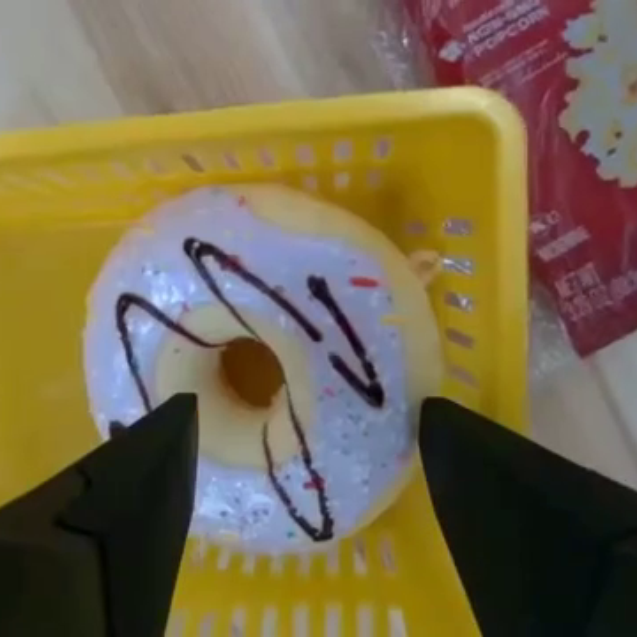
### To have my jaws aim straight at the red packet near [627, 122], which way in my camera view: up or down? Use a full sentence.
Aiming the end effector at the red packet near [627, 122] requires, in the camera image, a move up.

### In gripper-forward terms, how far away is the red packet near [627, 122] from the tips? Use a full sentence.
The fingertips would draw even with the red packet near [627, 122] after a forward move of 3.6 centimetres.

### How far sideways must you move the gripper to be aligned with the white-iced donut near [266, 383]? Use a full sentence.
The off-center distance of the white-iced donut near [266, 383] from the gripper centerline is 0.9 centimetres left.

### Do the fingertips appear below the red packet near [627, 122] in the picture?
Yes.

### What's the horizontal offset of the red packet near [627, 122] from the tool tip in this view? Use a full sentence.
The left/right gap between the gripper fingers and the red packet near [627, 122] measures 7.1 centimetres right.

